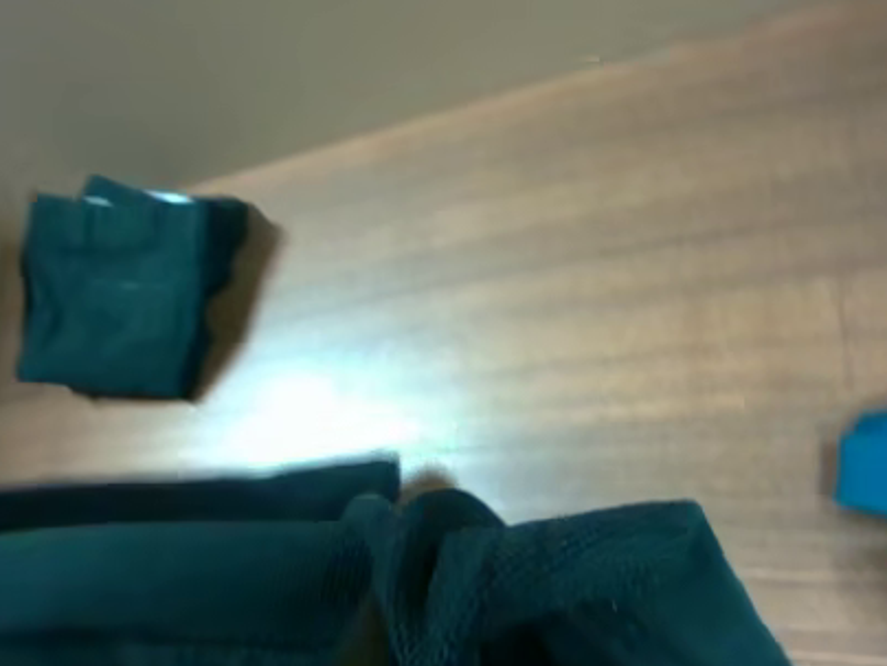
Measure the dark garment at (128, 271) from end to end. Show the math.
Real size ≈ 23.7 cm
Edge pixels: (108, 395), (142, 191)
Size in pixels = sqrt((142 - 108)^2 + (395 - 191)^2) = 207 px
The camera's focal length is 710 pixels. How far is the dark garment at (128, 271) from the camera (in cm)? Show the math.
Depth = focal length * real size / size in pixels = 710 * 23.7 / 207 = 81.3 cm
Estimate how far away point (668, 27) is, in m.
0.693
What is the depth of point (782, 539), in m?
0.492
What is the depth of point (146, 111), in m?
0.815
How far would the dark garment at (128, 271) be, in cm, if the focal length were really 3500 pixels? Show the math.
Depth = focal length * real size / size in pixels = 3500 * 23.7 / 207 = 400.7 cm
